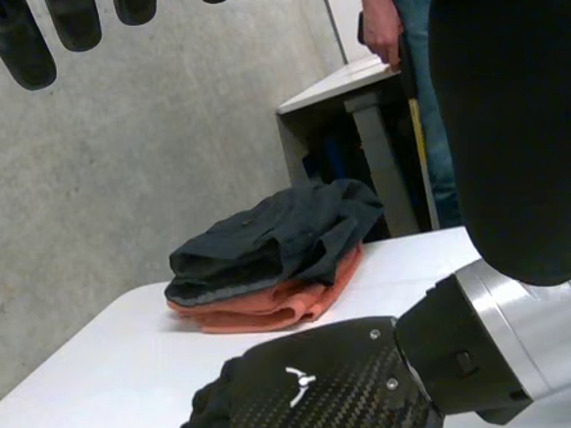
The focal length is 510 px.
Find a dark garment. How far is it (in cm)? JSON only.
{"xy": [299, 233], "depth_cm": 57.4}
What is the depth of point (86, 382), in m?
0.649
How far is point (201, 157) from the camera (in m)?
1.284
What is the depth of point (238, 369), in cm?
27.5
